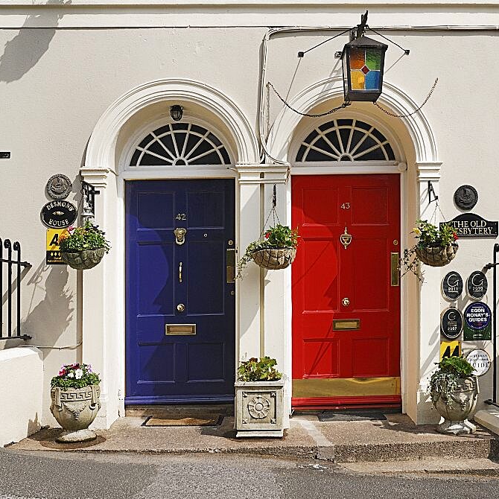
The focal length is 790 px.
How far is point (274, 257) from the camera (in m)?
6.723
